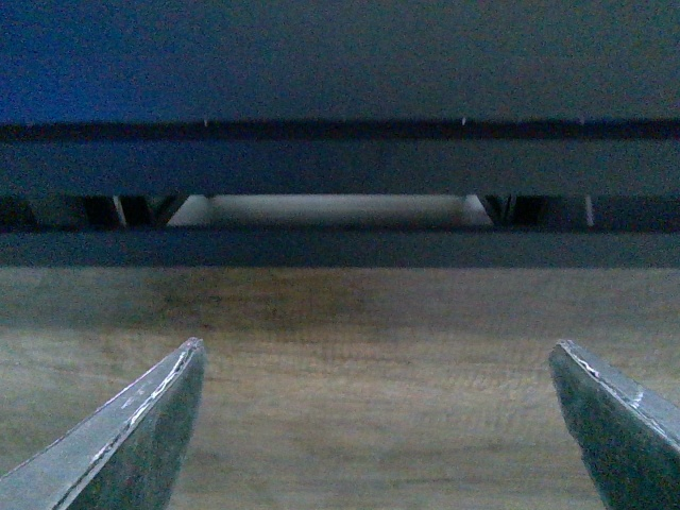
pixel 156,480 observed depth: 3.1 inches
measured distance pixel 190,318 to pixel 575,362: 8.3 inches
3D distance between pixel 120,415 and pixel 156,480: 0.7 inches
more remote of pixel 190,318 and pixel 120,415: pixel 190,318
